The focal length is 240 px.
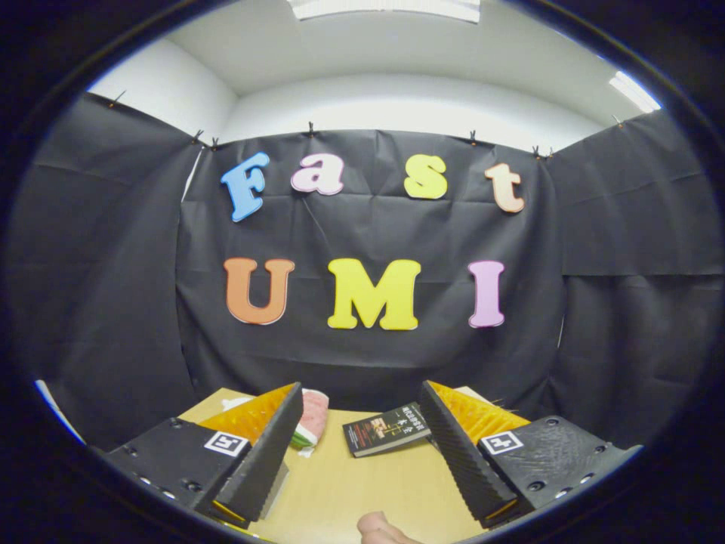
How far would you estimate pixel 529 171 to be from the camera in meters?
0.94

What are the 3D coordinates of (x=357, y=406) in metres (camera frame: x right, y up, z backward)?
(-0.025, -0.646, -0.871)

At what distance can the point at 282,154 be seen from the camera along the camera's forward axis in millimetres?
1058

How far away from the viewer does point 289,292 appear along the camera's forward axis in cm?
95.5

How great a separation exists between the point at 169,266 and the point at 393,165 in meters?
1.21

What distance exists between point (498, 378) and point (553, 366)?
0.32 meters

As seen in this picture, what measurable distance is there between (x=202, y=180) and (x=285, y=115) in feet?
2.23

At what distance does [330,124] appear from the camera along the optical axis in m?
1.11

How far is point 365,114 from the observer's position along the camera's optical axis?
1.11 metres

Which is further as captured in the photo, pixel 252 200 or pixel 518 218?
pixel 252 200

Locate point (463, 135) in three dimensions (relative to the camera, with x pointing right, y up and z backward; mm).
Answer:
(542, 859, -1040)

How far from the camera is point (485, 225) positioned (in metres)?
0.95

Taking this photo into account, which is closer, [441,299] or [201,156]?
[441,299]

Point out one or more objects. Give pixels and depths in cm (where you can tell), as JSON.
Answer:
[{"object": "slice-of-watermelon toy", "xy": [313, 419], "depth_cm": 57.7}, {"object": "dark book", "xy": [386, 430], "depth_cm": 56.0}, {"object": "wooden table", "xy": [362, 483]}]

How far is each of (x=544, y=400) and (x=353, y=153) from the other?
66.30 inches

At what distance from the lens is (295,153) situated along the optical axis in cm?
105.9

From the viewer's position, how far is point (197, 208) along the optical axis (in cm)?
99.0

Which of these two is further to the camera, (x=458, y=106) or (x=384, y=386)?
(x=458, y=106)
